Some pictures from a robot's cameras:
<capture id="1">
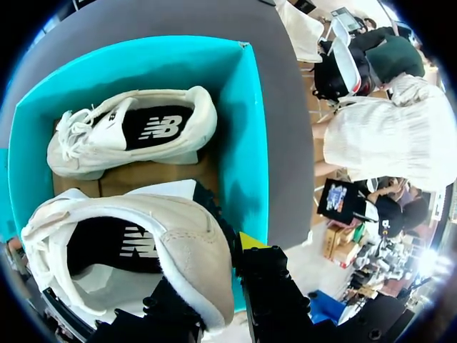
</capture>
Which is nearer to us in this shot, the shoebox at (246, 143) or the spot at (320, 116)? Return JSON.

{"estimate": "shoebox at (246, 143)"}

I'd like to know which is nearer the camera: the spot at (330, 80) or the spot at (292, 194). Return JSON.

{"estimate": "spot at (292, 194)"}

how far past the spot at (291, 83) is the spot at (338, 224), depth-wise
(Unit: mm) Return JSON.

{"estimate_mm": 1104}

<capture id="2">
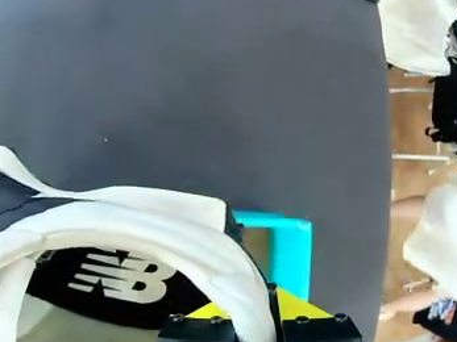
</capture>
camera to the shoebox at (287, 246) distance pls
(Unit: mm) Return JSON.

{"estimate_mm": 328}

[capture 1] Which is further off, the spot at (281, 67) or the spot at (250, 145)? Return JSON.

{"estimate": "spot at (281, 67)"}

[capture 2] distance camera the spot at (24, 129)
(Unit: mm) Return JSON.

{"estimate_mm": 378}

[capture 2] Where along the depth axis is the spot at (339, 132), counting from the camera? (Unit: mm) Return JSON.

{"estimate_mm": 449}

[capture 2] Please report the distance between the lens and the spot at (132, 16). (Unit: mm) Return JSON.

{"estimate_mm": 421}

